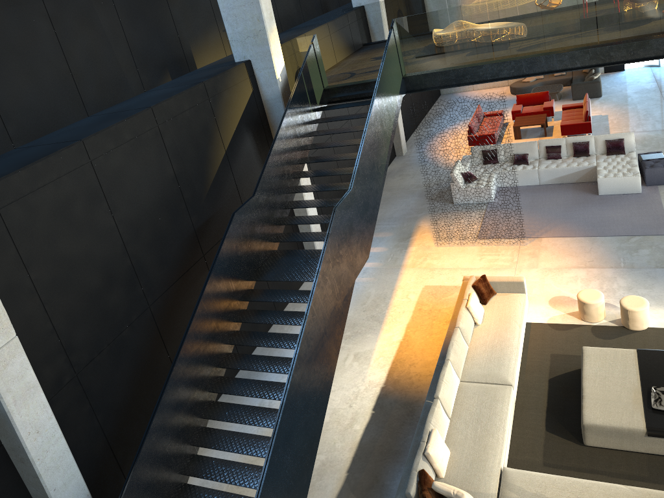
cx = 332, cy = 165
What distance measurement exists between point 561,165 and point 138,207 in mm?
10060

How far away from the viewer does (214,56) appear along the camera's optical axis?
12252 mm

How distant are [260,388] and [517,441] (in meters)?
3.42

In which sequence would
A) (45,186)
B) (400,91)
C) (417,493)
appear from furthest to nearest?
(400,91) > (45,186) > (417,493)

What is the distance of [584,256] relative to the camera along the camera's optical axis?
35.4 ft

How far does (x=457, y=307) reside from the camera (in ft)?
30.3

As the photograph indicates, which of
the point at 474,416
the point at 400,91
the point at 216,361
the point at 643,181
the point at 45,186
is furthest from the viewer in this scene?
the point at 643,181

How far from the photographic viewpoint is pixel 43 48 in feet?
27.8

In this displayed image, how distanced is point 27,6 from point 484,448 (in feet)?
28.2

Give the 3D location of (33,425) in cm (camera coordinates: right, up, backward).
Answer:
(-317, -276, -605)

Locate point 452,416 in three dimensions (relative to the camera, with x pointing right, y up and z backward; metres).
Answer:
(1.58, -3.29, -7.46)

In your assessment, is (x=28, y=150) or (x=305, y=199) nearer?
(x=28, y=150)

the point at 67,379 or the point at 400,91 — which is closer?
the point at 67,379

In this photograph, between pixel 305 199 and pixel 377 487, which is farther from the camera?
pixel 305 199

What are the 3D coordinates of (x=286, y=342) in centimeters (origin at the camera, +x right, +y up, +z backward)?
(-65, -249, -804)

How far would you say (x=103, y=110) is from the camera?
934cm

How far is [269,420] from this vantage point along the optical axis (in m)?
7.36

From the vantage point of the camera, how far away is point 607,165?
13.2m

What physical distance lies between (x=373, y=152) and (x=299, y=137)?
190 cm

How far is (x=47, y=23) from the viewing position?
8553mm

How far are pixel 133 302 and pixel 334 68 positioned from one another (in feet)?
26.5

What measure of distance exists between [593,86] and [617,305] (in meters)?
11.7

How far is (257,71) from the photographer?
1114 cm
